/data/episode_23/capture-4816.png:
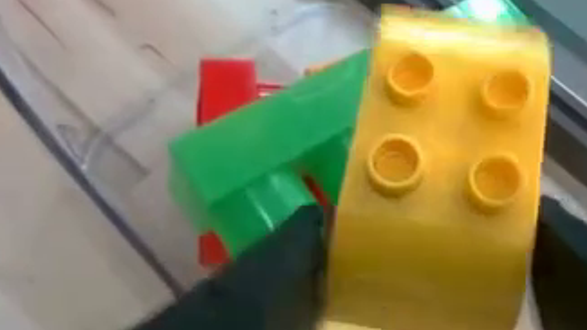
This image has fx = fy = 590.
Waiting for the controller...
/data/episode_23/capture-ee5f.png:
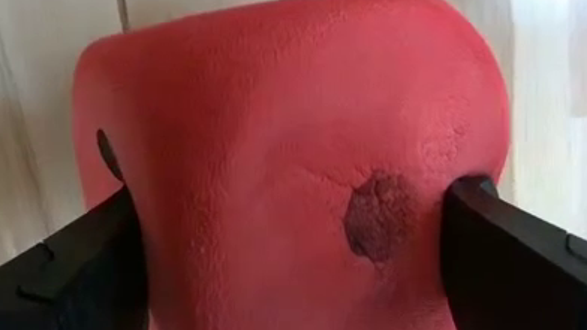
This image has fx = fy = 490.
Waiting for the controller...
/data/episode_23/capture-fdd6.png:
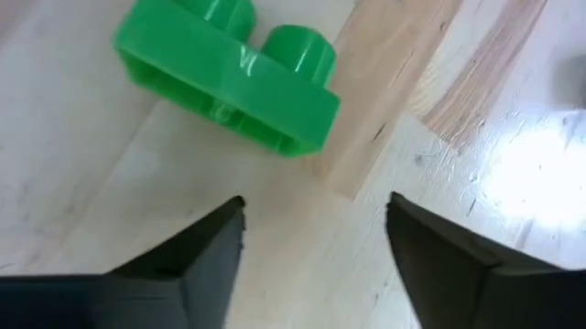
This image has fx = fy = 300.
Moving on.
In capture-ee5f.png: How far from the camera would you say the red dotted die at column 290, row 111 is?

Close to 79 millimeters.

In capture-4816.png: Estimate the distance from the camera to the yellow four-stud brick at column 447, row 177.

95 millimeters.

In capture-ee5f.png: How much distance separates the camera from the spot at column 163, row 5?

Somewhere near 143 millimeters.

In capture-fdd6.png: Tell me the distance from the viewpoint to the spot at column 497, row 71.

It's 150 millimeters away.

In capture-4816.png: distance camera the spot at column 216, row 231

Looks like 160 millimeters.

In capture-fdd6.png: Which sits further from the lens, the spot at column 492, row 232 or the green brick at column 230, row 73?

Looks like the spot at column 492, row 232.

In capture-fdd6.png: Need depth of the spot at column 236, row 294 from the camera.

119 millimeters from the camera.

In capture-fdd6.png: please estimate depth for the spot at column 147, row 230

The spot at column 147, row 230 sits about 110 millimeters away.

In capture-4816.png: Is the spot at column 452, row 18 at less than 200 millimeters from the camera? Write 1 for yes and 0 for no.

1

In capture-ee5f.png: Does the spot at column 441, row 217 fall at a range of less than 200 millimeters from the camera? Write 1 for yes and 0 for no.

1

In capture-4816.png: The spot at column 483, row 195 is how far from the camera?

Roughly 91 millimeters.

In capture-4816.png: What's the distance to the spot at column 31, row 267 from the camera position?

About 206 millimeters.

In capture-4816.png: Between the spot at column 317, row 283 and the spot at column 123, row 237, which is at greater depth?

The spot at column 123, row 237 is the more distant one.

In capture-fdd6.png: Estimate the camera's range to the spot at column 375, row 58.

Maybe 131 millimeters.

